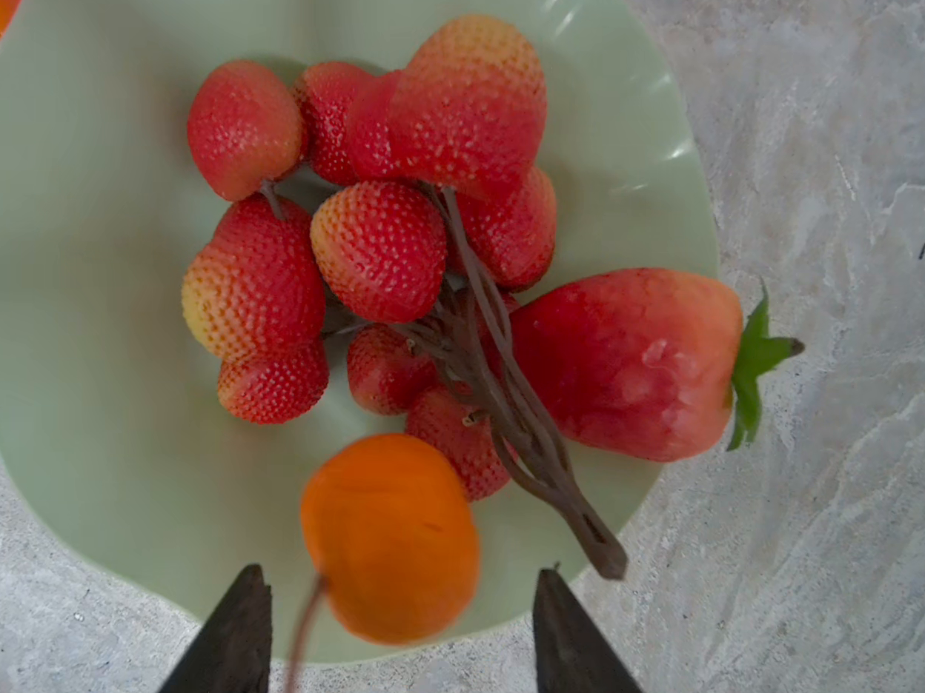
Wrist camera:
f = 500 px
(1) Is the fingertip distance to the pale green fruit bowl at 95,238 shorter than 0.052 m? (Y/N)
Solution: N
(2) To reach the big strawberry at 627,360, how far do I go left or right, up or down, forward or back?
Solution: It needs 0.063 m right, 0.001 m up and 0.070 m forward.
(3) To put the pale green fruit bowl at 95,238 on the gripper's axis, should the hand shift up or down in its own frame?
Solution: In gripper coordinates, the vertical direction toward the pale green fruit bowl at 95,238 is up.
